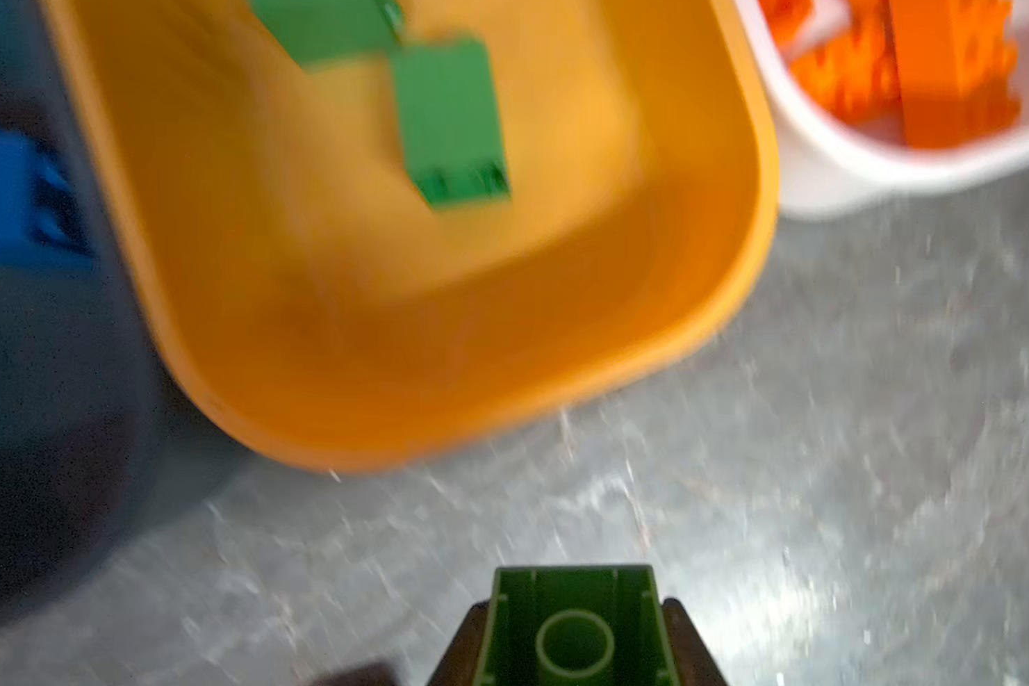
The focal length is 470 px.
Drawing a vertical divider line midway between the orange plastic brick near column 841, row 72 and the small green plastic brick near column 442, row 75, which side of it is the orange plastic brick near column 841, row 72 on, right or left? -> right
Asked which side of the small green plastic brick near column 442, row 75 the orange plastic brick near column 841, row 72 is on, which answer would be a lie, right or left? -> left
